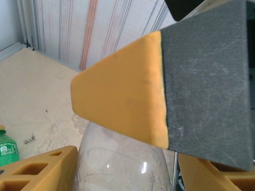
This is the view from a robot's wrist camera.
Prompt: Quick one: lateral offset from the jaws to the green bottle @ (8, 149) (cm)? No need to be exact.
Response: left by 27 centimeters

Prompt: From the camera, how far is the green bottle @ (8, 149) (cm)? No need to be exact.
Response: about 34 centimeters

